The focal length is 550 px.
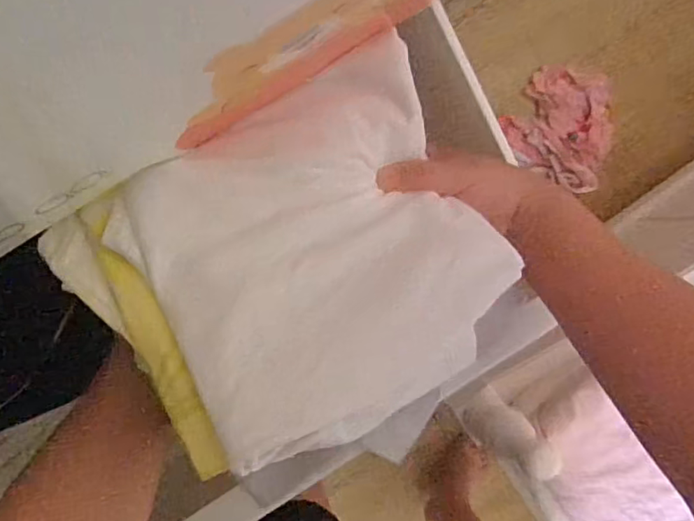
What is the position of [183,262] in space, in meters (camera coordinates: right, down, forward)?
(-0.091, 0.001, 0.300)

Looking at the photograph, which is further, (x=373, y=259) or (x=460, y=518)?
(x=460, y=518)

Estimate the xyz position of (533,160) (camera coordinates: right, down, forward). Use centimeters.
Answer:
(37.3, -20.2, 114.1)

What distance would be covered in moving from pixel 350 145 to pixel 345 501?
1014 mm

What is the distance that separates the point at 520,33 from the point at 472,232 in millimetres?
940

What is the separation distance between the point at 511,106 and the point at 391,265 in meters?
0.963

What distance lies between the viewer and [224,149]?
0.329 meters

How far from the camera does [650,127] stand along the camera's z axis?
1.198 m

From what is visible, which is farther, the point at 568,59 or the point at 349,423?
the point at 568,59

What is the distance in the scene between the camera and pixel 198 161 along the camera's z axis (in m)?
0.324

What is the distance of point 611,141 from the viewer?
48.26 inches

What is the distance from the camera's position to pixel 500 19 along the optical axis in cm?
111.5

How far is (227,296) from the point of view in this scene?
0.982 feet

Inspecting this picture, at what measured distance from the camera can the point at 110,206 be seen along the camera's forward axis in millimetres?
315

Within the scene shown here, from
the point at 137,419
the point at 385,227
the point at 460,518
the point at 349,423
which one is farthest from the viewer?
the point at 460,518

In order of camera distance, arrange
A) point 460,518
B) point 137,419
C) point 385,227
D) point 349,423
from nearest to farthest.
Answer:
point 349,423 < point 385,227 < point 137,419 < point 460,518

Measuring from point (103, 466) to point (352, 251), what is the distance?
0.691ft

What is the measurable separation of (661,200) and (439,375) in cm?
95.4

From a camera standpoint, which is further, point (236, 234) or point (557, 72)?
point (557, 72)

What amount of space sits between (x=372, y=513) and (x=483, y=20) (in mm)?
1025

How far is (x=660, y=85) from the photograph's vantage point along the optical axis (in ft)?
3.809

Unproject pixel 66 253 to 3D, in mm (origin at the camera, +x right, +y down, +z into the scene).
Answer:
(-162, -4, 307)

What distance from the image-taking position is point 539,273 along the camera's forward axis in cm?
38.1
